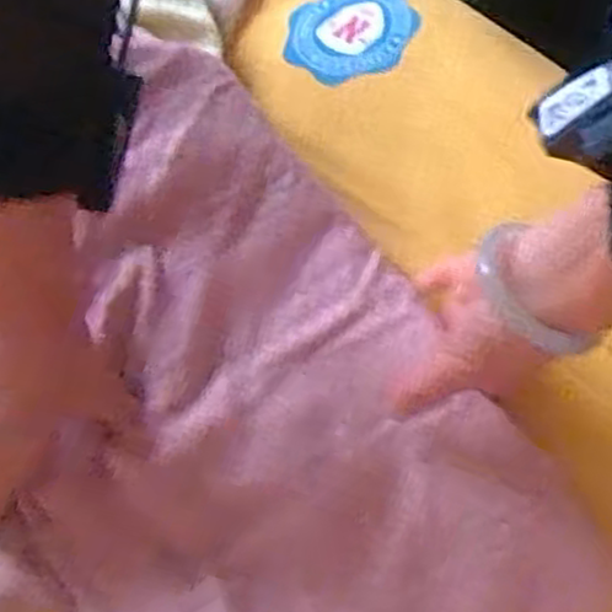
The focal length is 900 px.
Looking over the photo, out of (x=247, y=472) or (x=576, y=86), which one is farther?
(x=247, y=472)

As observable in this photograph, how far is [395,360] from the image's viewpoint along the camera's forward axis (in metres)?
0.496

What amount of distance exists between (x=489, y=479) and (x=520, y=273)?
11.8cm

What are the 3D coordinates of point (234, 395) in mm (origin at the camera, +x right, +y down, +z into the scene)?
(-38, 45, 488)

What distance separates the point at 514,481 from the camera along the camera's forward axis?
1.528 feet

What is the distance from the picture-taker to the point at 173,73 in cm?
51.7

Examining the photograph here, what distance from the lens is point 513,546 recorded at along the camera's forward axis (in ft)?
1.508

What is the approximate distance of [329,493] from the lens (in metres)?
0.473

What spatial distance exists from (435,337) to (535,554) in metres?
0.116

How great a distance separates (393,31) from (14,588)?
0.395m

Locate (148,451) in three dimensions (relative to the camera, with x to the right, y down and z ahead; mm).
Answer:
(-79, 70, 467)

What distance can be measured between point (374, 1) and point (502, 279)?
27.2 cm

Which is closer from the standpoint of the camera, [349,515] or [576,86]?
[576,86]

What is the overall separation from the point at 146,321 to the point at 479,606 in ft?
0.707

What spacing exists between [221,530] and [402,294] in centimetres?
15.6

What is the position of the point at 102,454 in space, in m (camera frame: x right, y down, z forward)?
(-0.099, 0.070, 0.459)

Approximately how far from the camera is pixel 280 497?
0.472 meters

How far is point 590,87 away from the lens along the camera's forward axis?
1.240 ft

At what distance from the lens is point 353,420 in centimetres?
48.6

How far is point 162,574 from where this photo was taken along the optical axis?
456 mm

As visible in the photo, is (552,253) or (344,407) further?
(344,407)
